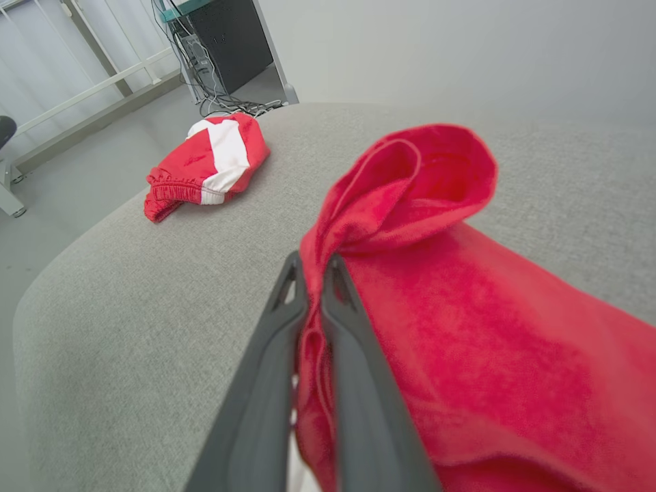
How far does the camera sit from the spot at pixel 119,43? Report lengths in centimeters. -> About 217 centimeters.
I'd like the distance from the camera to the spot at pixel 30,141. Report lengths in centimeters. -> About 200 centimeters.
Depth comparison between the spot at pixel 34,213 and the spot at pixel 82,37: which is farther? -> The spot at pixel 82,37.
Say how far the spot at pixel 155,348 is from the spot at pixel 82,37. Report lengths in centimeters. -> About 272 centimeters.
